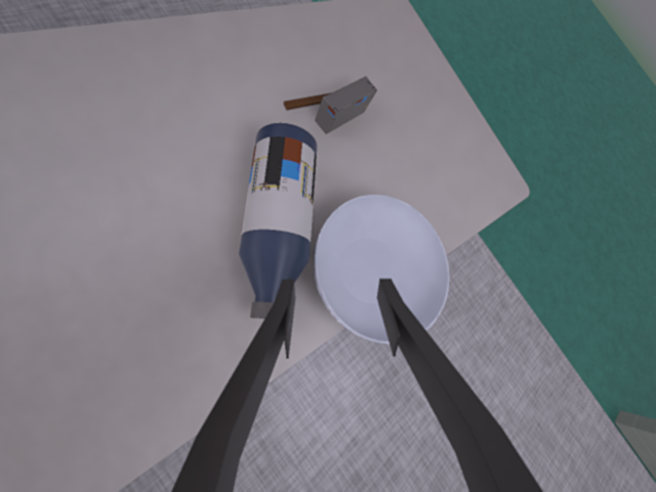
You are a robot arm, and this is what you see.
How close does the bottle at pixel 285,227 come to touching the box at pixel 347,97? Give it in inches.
2.1

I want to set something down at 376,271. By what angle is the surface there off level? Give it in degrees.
0

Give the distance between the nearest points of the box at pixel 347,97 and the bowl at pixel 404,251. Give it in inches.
4.0

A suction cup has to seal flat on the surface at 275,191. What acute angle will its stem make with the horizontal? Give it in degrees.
74

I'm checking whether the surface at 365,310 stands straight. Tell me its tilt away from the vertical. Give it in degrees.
66

